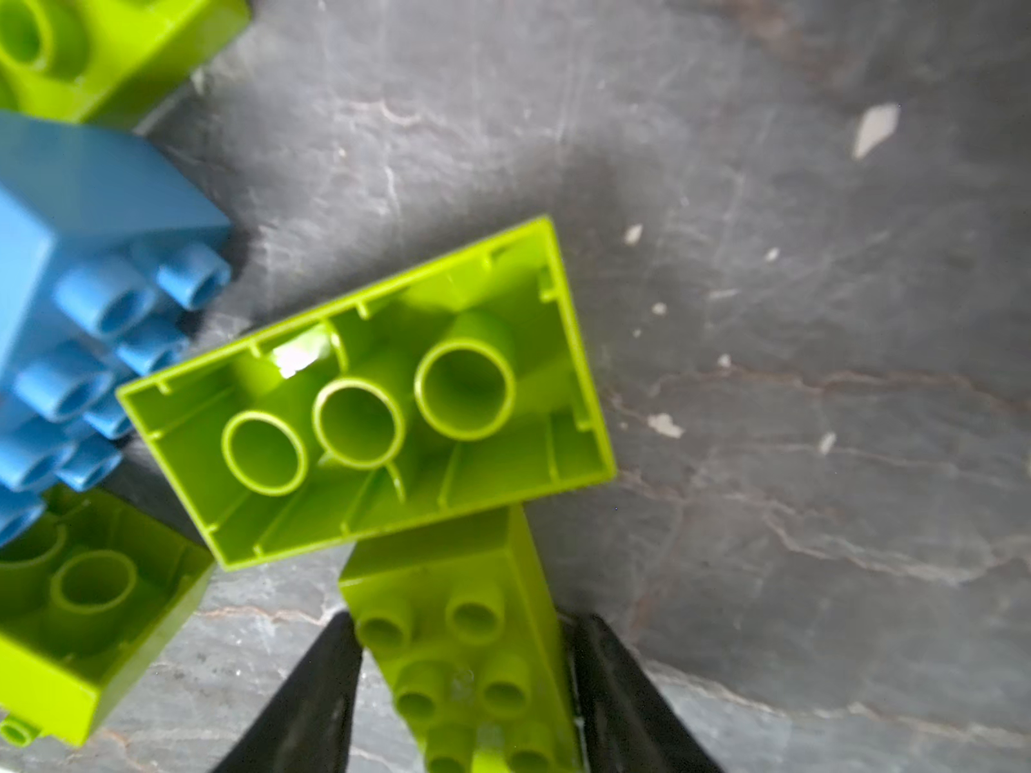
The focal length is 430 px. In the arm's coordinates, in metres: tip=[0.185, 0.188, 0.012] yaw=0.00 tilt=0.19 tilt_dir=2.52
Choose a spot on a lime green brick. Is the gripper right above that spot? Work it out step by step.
Lime green brick: at (464, 668)
Where the gripper would land: (463, 633)
Error right in the image: about 0.003 m
Error up in the image: about 0.011 m, after correcting for the viewing angle (in raw pixels, the point is below the landing spot)
Image right, in the arm's axes = (cos(yaw), sin(yaw)) = (cos(0.00), sin(0.00)) = (1.000, 0.000)
Image up, in the arm's axes = (-sin(yaw), cos(yaw)) = (0.000, 1.000)
Move = error right * image right + error up * image up = 0.003 * (1.000, 0.000) + 0.011 * (0.000, 1.000) = (0.003, 0.011) m
Target = tip + move = (0.185, 0.188) + (0.003, 0.011) = (0.188, 0.199) m
Length of the move = sqrt(0.003^2 + 0.011^2) = 0.011 m
Lined up (within 0.02 m)? 0.011 < 0.02, so yes
